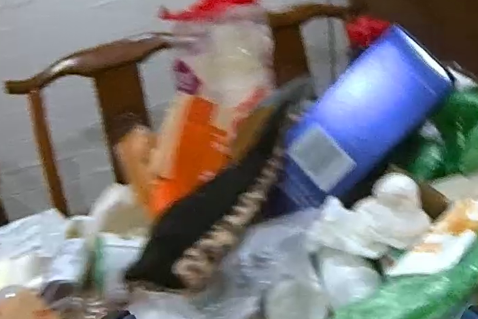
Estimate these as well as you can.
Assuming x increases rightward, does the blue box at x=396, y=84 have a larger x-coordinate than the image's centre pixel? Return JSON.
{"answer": "yes"}
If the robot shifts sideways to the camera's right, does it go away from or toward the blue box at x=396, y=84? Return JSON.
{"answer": "toward"}
